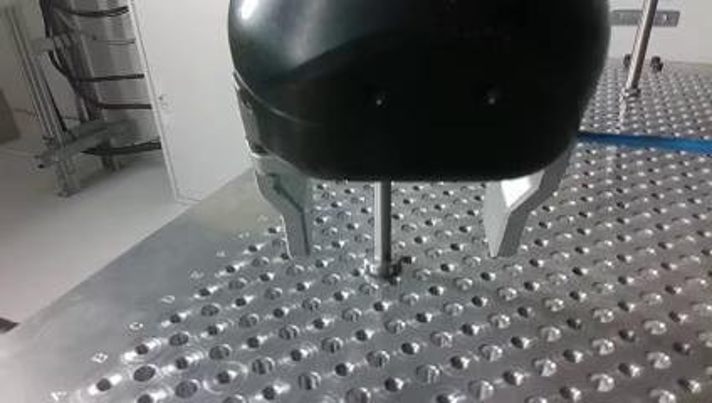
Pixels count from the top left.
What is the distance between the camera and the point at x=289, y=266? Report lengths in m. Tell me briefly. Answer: Looks like 0.26m.
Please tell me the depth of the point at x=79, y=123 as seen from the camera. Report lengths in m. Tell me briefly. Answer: It's 1.89m away.
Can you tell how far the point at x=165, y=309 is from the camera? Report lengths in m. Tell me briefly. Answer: It's about 0.23m away.
